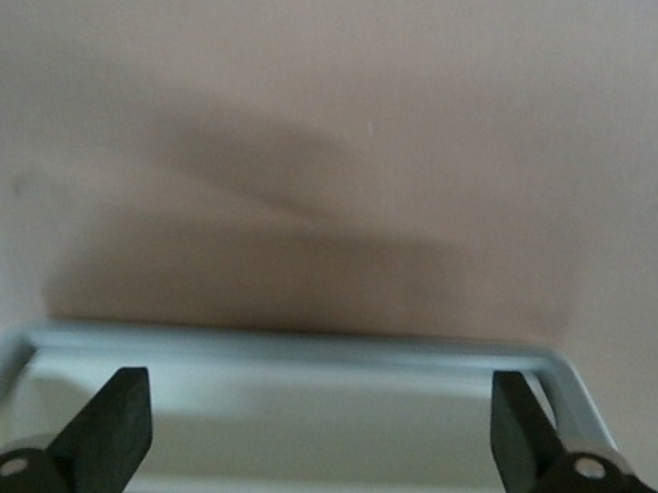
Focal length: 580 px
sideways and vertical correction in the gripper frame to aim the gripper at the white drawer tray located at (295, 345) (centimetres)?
2.1 centimetres left, then 2.9 centimetres down
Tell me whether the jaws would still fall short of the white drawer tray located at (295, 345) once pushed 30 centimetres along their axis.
No
